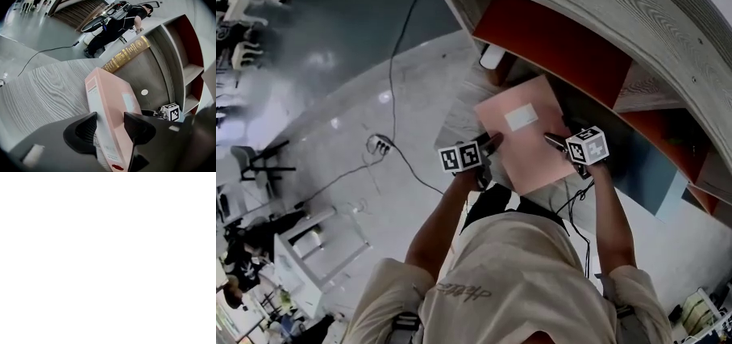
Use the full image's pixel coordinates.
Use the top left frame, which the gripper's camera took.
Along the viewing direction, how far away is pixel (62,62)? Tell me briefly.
12.4 centimetres or so.
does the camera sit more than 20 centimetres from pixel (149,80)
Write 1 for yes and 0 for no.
1
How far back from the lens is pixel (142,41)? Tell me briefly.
Looks like 13.0 centimetres.
